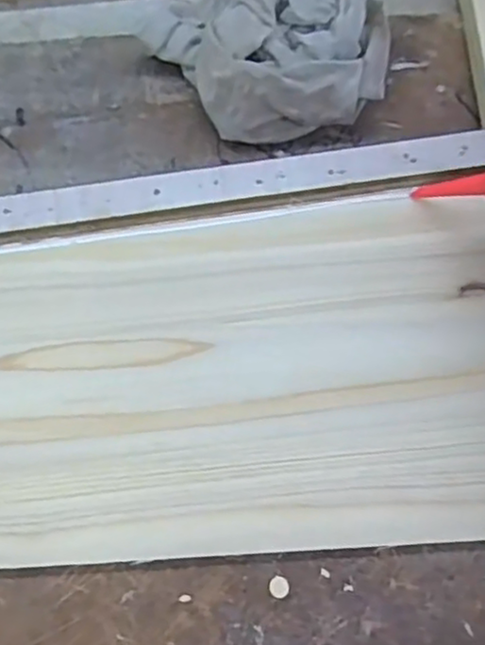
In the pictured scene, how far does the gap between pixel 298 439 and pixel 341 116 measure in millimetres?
225

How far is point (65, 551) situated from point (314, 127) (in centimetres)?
32.9

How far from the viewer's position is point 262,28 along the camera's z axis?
0.451 metres

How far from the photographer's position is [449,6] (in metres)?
0.536

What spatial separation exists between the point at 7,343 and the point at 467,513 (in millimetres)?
304

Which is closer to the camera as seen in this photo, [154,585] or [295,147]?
[154,585]

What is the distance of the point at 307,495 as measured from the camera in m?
0.386

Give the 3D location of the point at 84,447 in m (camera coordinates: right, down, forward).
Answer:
(-0.098, 0.077, 0.395)

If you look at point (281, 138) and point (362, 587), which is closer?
point (362, 587)

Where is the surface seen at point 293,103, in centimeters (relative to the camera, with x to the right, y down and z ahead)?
(3.3, -14.3, 45.8)

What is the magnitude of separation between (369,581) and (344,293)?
0.182m

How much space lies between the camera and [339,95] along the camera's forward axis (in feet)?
1.515

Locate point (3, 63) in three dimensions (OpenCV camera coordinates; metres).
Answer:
(-0.173, -0.184, 0.491)

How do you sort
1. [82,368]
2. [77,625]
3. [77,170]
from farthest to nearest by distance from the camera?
[77,170], [82,368], [77,625]

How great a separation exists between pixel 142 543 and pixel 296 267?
0.661 feet

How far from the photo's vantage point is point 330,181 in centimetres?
45.9

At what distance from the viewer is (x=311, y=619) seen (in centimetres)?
37.4

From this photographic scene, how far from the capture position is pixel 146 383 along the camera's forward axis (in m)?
0.411

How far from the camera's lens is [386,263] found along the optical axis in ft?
1.452

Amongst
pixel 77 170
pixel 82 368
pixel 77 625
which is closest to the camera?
pixel 77 625

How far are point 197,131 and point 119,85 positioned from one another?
0.067 m

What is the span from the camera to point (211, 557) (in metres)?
0.378

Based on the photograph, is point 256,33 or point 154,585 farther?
point 256,33
